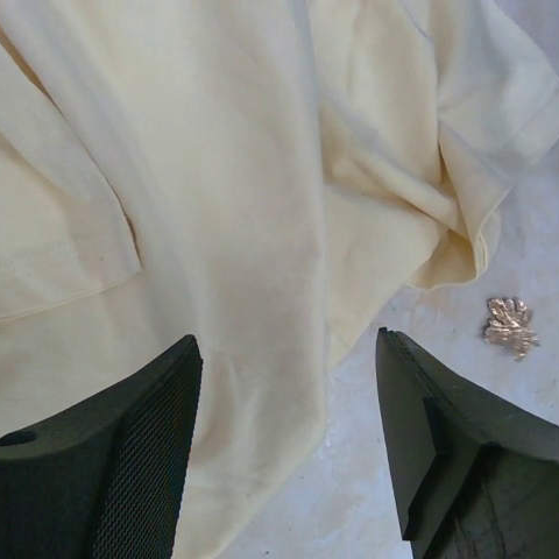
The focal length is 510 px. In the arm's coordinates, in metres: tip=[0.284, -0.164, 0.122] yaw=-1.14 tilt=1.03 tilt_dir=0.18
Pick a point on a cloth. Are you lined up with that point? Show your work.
Cloth: at (105, 177)
Spot straight below the gripper: (223, 342)
Error right in the image ≈ -0.053 m
Error up in the image ≈ 0.064 m
Image right, in the arm's axes = (cos(yaw), sin(yaw)) = (cos(-1.14), sin(-1.14)) = (0.418, -0.909)
Image up, in the arm's axes = (-sin(yaw), cos(yaw)) = (0.909, 0.418)
Move = error right * image right + error up * image up = -0.053 * (0.418, -0.909) + 0.064 * (0.909, 0.418) = (0.036, 0.075) m
Goal = tip + move = (0.284, -0.164) + (0.036, 0.075) = (0.320, -0.089) m
Length of the move = sqrt(0.036^2 + 0.075^2) = 0.083 m
Lined up (within 0.02 m)? 0.083 >= 0.02, so no
